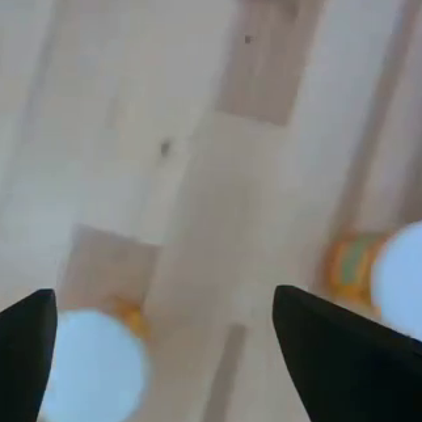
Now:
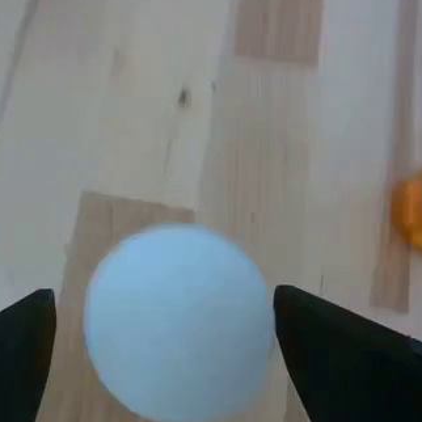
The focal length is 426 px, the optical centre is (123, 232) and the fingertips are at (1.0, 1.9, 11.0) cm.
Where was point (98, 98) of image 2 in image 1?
[94, 145]
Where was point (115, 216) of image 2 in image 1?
[99, 247]
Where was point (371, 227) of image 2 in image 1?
[304, 279]
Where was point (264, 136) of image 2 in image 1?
[228, 189]
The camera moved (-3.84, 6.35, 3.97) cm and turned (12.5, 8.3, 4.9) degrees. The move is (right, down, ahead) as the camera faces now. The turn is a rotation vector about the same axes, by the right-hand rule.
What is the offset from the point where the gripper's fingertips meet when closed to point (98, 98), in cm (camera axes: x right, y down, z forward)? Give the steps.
In image 1: (94, 145)
Lens distortion: small
Corrected for the turn = (94, 145) rotated by (-12.5, -8.3, -4.9) degrees = (29, 244)
Parallax in y = 244 - 98 = 146 px
Pixels from centre = 244 - 232 = 12 px
Depth = (focal length · move down - pixels from centre · move ahead) / parallax = (426 · 6.35 - 12 · 3.97) / 146 = (2705.1 - 47.64) / 146 = 2657.46 / 146 = 18.2 cm
Right of the camera = (x - centre x) · depth / focal length = (98 - 123) · 18.2 / 426 = -1.1 cm
Down from the camera = (y - centre y) · depth / focal length = (98 - 232) · 18.2 / 426 = -5.7 cm
From the fingertips = (right, down, depth) - fingertips = (-1.1, -5.7, 18.2) - (1.0, 1.9, 11.0) = (-2.1, -7.6, 7.2) cm
Between the fingers? no
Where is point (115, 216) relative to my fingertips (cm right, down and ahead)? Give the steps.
In image 1: (99, 247)
Lens distortion: small
Corrected for the turn = (99, 247) rotated by (-12.5, -8.3, -4.9) degrees = (40, 348)
Parallax in y = 348 - 216 = 132 px
Pixels from centre = 348 - 232 = 116 px
Depth = (focal length · move down - pixels from centre · move ahead) / parallax = (426 · 6.35 - 116 · 3.97) / 132 = (2705.1 - 460.52) / 132 = 2244.58 / 132 = 17.0 cm
Right of the camera = (x - centre x) · depth / focal length = (115 - 123) · 17.0 / 426 = -0.3 cm
Down from the camera = (y - centre y) · depth / focal length = (216 - 232) · 17.0 / 426 = -0.6 cm
From the fingertips = (right, down, depth) - fingertips = (-0.3, -0.6, 17.0) - (1.0, 1.9, 11.0) = (-1.3, -2.5, 6.0) cm
Between the fingers? no
